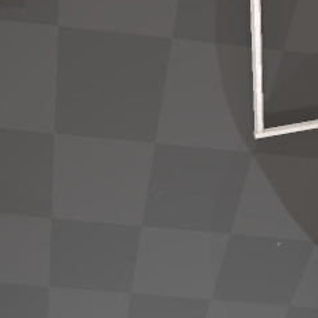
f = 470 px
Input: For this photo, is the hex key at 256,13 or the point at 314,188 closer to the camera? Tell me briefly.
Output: Looks like the hex key at 256,13.
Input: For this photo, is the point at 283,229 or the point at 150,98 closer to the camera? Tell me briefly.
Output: Looks like the point at 150,98.
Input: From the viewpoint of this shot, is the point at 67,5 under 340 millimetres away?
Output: yes
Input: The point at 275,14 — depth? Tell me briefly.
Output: Roughly 158 millimetres.
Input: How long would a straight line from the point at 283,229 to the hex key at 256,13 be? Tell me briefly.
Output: Roughly 86 millimetres.
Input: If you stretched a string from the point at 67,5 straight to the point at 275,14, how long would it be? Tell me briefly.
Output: Somewhere around 65 millimetres.
